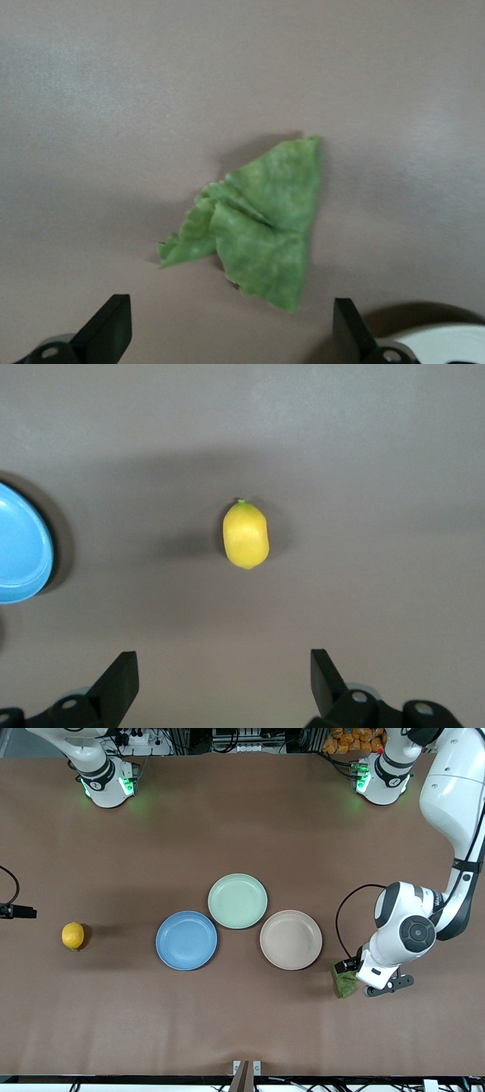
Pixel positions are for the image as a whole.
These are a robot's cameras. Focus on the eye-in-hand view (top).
- camera range to pixel column 111, row 313: 13.3 cm.
- the lettuce at pixel column 265, row 225 depth (from camera): 22.2 cm.
- viewer distance to pixel column 266, row 351: 24.8 cm.
- distance from camera to pixel column 231, row 192: 22.1 cm.
- measured depth of pixel column 433, row 357: 23.1 cm.
- distance from camera to pixel column 122, row 95: 22.3 cm.
- camera depth of pixel column 155, row 213: 23.4 cm.
